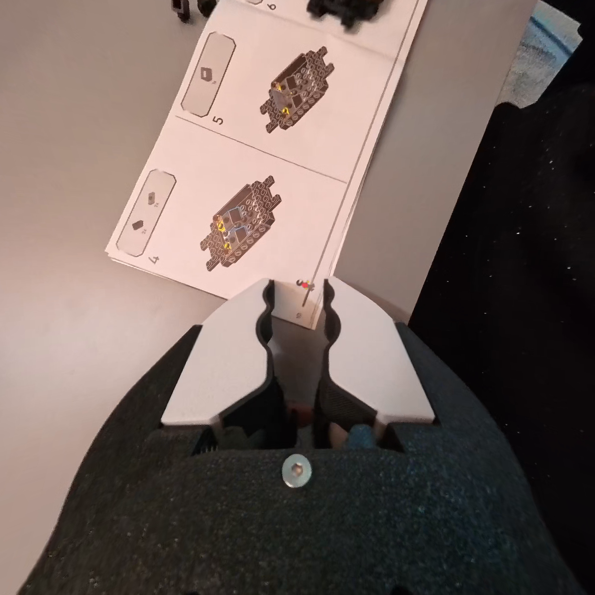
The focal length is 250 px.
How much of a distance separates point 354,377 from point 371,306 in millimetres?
38

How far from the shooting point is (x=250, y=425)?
0.072 meters

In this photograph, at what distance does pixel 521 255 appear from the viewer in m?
0.152

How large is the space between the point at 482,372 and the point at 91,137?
0.908ft

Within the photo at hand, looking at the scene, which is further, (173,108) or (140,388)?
(173,108)

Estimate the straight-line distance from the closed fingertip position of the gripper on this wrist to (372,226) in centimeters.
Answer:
6.1

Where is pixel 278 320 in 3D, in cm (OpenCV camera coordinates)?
(-1.1, 1.4, 14.7)

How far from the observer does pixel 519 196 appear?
15.9cm

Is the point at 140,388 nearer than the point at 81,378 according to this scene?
Yes

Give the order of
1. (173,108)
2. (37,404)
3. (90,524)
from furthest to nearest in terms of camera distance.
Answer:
1. (173,108)
2. (37,404)
3. (90,524)

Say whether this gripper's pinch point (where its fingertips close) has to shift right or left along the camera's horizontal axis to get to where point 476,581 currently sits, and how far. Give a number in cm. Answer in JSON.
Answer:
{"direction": "right", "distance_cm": 2.7}

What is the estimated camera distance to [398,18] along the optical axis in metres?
0.176

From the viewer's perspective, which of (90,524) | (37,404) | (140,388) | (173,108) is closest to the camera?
(90,524)

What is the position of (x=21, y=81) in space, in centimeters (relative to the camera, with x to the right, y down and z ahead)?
(-17.5, -13.7, 15.8)

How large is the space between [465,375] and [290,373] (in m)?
0.103

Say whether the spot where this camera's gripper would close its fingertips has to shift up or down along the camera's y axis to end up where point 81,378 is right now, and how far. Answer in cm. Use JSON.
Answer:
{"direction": "down", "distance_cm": 5.3}

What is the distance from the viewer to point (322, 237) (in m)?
0.154

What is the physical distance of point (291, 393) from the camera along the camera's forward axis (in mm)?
141

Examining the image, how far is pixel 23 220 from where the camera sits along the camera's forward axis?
14.7 cm

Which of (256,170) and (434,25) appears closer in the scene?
(256,170)

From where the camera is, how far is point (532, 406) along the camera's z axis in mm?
140

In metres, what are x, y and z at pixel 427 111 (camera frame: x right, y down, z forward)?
(0.088, -0.126, 0.169)

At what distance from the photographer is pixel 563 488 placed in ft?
0.441

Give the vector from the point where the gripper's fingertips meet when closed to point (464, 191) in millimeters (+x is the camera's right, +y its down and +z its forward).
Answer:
(111, -62, 21)

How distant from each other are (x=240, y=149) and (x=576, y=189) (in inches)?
8.16

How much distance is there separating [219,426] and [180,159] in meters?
0.160

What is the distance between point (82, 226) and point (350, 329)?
16.7 cm
